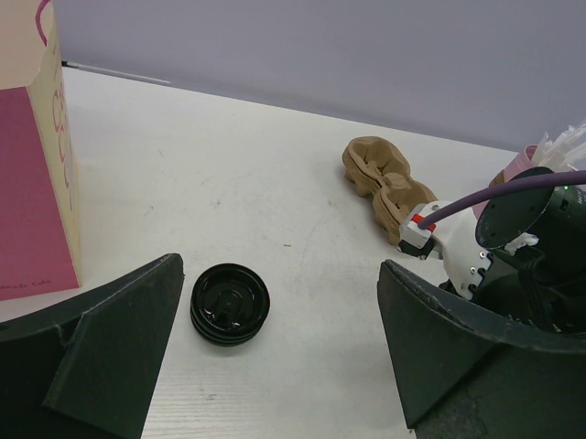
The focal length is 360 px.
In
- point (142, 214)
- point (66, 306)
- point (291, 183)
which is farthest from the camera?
point (291, 183)

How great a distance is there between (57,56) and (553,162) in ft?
2.356

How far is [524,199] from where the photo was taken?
0.199 meters

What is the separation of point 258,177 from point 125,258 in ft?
0.817

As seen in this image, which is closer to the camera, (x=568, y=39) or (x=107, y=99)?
(x=107, y=99)

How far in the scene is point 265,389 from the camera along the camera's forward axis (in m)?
0.404

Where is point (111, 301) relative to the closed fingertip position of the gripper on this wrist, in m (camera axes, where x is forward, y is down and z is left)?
(-0.056, 0.003, 0.042)

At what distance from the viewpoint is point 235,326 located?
402mm

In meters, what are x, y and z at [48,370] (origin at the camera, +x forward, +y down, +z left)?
(0.069, 0.029, 0.047)

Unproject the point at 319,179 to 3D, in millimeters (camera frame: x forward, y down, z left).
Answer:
(646, -79, -50)

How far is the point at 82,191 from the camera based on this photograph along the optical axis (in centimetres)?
49.7

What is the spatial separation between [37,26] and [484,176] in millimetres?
834

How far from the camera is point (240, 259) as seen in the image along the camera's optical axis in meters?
0.499

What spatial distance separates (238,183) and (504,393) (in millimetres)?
547

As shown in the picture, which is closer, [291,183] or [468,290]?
[468,290]

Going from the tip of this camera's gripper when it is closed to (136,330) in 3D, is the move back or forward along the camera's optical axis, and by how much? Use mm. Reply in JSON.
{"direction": "back", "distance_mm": 42}

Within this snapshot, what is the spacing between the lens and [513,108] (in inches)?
34.17

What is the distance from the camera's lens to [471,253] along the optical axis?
0.897ft

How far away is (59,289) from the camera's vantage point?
40.4 centimetres

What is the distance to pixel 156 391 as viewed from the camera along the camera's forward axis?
0.373m

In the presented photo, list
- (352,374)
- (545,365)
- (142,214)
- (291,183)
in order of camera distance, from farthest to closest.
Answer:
(291,183)
(142,214)
(352,374)
(545,365)

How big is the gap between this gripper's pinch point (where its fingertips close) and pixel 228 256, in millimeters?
358

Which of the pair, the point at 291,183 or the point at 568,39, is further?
the point at 568,39

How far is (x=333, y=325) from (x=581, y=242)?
32.9 centimetres

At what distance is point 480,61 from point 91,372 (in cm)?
89.8

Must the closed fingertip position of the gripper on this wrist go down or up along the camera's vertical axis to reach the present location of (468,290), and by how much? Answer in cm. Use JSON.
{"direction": "down", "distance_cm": 3.4}

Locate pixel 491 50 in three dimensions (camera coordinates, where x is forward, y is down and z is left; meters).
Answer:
(0.743, -0.362, -0.418)
